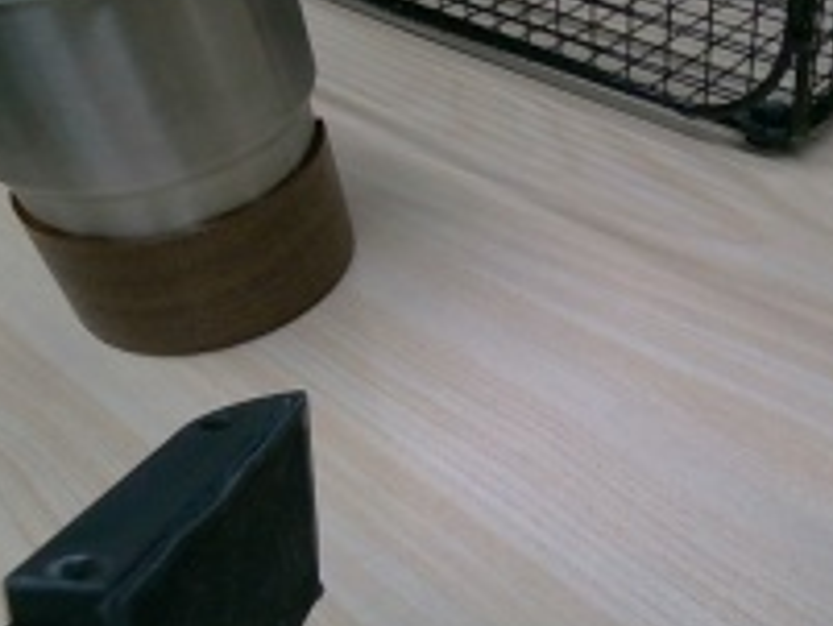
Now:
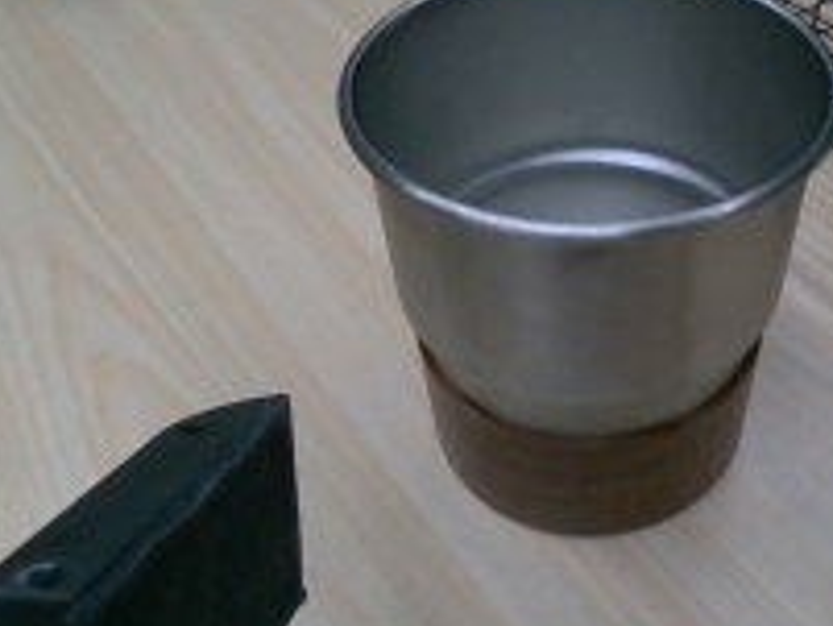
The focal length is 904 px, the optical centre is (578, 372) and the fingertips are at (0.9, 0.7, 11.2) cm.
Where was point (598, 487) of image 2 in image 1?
[186, 287]
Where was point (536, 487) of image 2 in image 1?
[133, 302]
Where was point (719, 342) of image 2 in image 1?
[250, 101]
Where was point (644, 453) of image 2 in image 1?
[221, 242]
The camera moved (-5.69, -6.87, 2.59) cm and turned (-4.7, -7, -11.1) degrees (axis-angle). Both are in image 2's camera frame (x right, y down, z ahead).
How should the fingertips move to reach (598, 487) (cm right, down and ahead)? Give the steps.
In image 1: (186, 287)
Lens distortion: small
With the camera's turn undone = (186, 287) rotated by (4.7, 7, 11.1) degrees = (336, 155)
Shift in y = 155 - 487 = -332 px
Pixels from centre = 155 - 372 = -217 px
Depth = (focal length × move down - pixels from centre × move ahead) / shift = (904 × (-6.87) - (-217) × 2.59) / (-332) = (-6210.48 - (-562.03)) / (-332) = -5648.45 / (-332) = 17.0 cm
Right of the camera = (x - centre x) × depth / focal length = (598 - 578) × 17.0 / 904 = 0.4 cm
Down from the camera = (y - centre y) × depth / focal length = (487 - 372) × 17.0 / 904 = 2.2 cm
Offset = (right, down, depth) - fingertips = (0.4, 2.2, 17.0) - (0.9, 0.7, 11.2) = (-0.5, 1.5, 5.8) cm
If I closed now, would that point be between the fingertips? no
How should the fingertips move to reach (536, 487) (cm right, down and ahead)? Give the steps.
In image 1: (133, 302)
Lens distortion: small
With the camera's turn undone = (133, 302) rotated by (4.7, 7, 11.1) degrees = (285, 161)
Shift in y = 161 - 487 = -326 px
Pixels from centre = 161 - 372 = -211 px
Depth = (focal length × move down - pixels from centre × move ahead) / shift = (904 × (-6.87) - (-211) × 2.59) / (-326) = (-6210.48 - (-546.49)) / (-326) = -5663.99 / (-326) = 17.4 cm
Right of the camera = (x - centre x) × depth / focal length = (536 - 578) × 17.4 / 904 = -0.8 cm
Down from the camera = (y - centre y) × depth / focal length = (487 - 372) × 17.4 / 904 = 2.2 cm
Offset = (right, down, depth) - fingertips = (-0.8, 2.2, 17.4) - (0.9, 0.7, 11.2) = (-1.7, 1.5, 6.2) cm
If I closed now, would that point be between the fingertips? no
